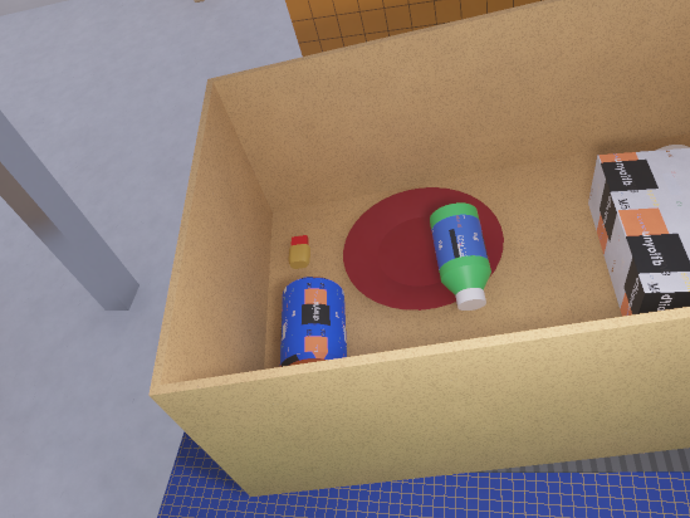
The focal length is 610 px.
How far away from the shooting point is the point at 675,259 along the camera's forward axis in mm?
506

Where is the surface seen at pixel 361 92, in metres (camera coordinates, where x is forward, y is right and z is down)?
(0.709, 0.019, -0.192)

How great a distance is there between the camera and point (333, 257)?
77.4cm

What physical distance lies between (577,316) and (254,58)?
2389 millimetres

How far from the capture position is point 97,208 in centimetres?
230.3

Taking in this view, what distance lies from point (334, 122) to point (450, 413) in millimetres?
401

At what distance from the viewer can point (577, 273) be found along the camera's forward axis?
2.227 ft

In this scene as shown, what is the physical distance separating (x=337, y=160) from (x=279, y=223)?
0.123 m

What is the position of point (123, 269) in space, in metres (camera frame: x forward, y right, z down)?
(1.904, -0.696, 0.034)

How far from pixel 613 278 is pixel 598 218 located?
7.3 cm

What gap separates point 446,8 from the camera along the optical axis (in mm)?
1028

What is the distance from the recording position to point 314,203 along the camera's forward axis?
841 mm

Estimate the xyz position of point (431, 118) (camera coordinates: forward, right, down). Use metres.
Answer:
(0.741, 0.104, -0.169)

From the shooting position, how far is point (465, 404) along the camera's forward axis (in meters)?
0.463

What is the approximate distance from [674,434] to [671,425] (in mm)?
20

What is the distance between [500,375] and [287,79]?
424mm

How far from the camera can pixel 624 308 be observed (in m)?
0.546

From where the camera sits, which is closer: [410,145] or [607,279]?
[607,279]

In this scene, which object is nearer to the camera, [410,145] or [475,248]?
[475,248]

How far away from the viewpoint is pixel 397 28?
106.8 cm
